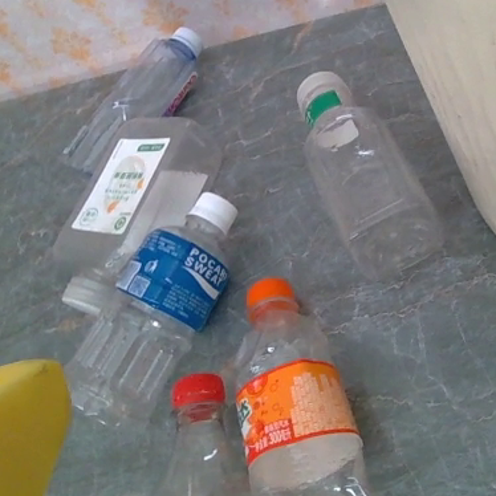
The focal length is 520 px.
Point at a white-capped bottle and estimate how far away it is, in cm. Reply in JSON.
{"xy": [378, 206], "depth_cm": 31.0}
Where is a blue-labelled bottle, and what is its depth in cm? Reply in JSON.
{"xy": [175, 279], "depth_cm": 32.8}
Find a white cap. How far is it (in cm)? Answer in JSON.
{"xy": [210, 207], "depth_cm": 36.5}
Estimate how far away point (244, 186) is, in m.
0.426
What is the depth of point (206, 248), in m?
0.345
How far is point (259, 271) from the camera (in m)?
0.375
